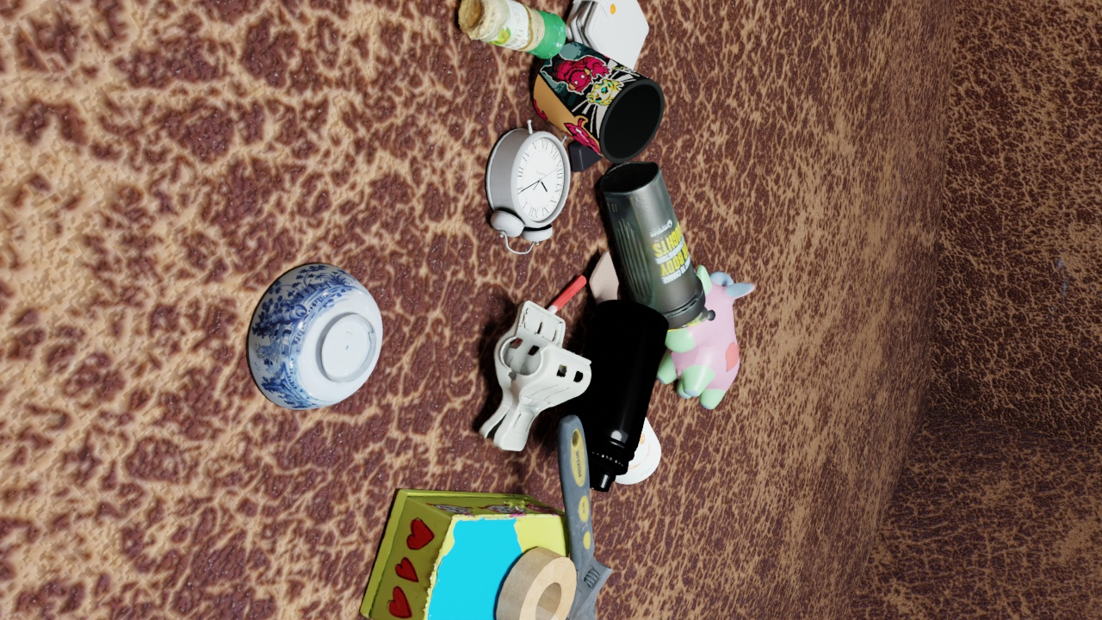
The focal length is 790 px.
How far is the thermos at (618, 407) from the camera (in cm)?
87.2
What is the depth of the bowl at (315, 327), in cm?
59.3
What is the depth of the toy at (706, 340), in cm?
110.1
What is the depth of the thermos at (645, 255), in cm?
93.9
